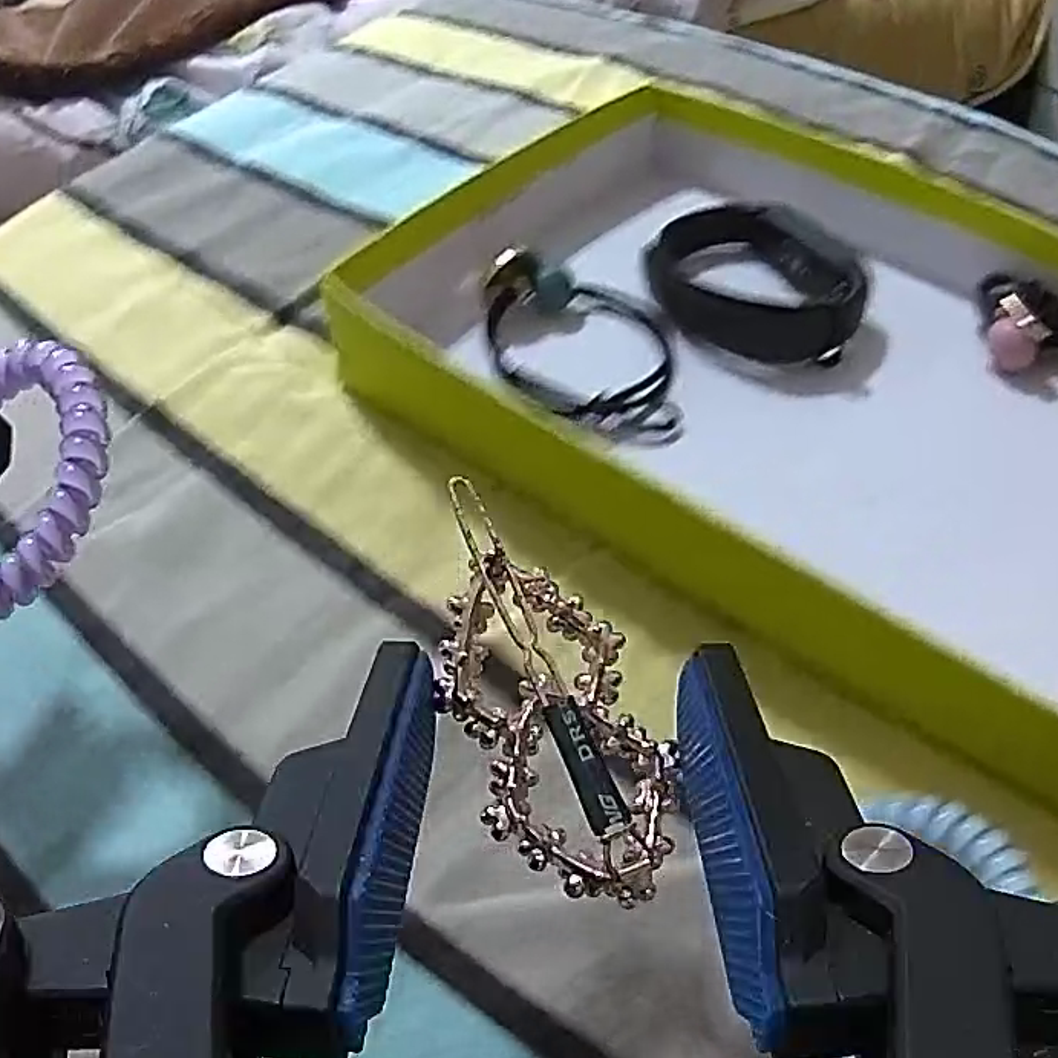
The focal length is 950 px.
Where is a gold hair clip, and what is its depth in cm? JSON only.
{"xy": [617, 766], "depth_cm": 12.0}
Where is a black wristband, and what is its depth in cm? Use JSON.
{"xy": [813, 262], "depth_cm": 25.7}
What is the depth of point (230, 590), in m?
0.202
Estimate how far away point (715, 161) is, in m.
0.304
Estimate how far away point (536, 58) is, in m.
0.395
